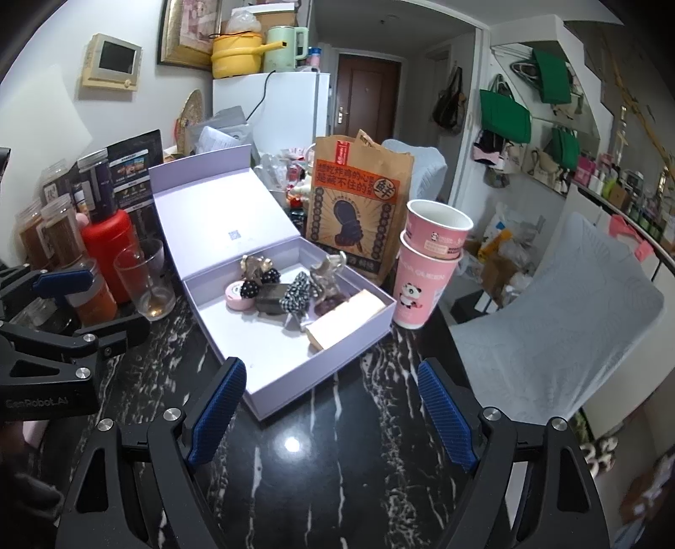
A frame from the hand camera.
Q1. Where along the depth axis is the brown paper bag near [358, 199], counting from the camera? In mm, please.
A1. 386 millimetres

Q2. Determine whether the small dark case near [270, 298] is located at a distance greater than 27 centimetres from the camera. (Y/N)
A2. Y

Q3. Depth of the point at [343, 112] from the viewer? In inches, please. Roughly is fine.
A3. 126 inches

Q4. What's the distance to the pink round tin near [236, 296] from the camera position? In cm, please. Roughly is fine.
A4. 37 centimetres

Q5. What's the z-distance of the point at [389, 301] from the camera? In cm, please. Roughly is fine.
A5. 35 centimetres

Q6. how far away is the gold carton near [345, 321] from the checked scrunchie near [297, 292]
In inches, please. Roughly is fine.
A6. 3 inches

